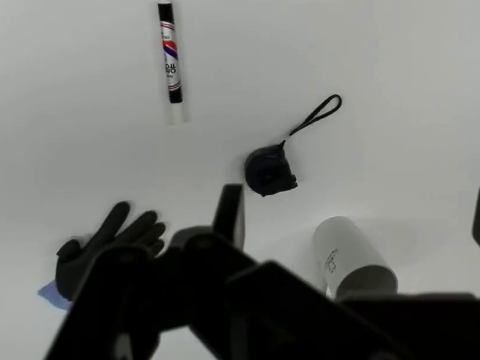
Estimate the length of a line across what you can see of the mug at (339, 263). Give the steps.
Real span ≈ 8.1 cm
Edge pixels: (319, 272), (376, 250)
Span in pixels = √((376 − 319)² + (272 − 250)²) = 61 px
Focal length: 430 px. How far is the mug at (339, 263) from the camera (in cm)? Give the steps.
Depth = focal length × real span / span in pixels = 430 × 8.1 / 61 = 57.1 cm
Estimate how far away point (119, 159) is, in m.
0.547
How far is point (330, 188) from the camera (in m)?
0.625
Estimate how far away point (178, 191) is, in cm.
57.9
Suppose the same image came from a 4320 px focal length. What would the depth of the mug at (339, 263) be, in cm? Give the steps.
Depth = focal length × real span / span in pixels = 4320 × 8.1 / 61 = 573.6 cm
